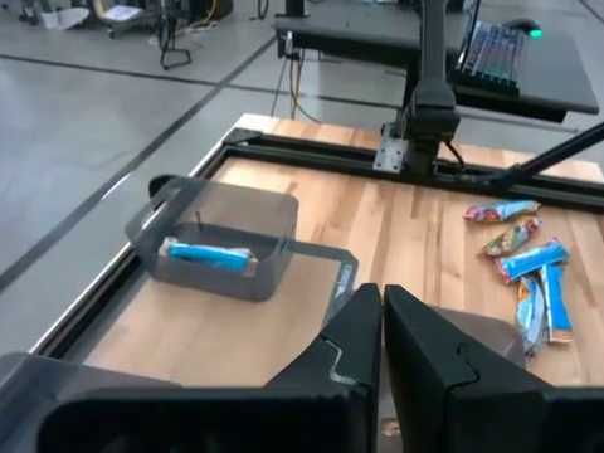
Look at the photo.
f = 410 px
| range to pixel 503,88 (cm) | 86 |
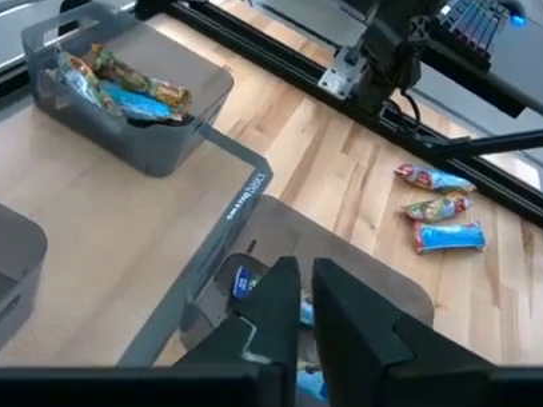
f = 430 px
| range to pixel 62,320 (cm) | 34 |
